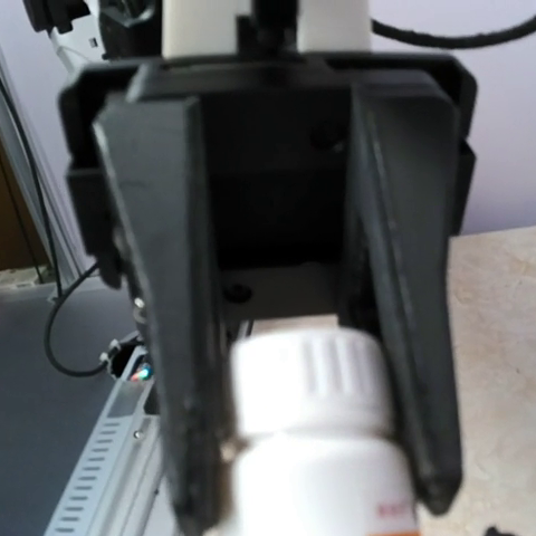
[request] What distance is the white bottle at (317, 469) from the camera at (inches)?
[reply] Approximately 2.9 inches.
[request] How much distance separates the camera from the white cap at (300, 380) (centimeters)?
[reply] Approximately 8.2 centimeters.
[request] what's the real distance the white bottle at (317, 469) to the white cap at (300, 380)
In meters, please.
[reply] Straight line: 0.013 meters.
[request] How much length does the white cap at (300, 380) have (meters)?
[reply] My estimate is 0.024 meters.
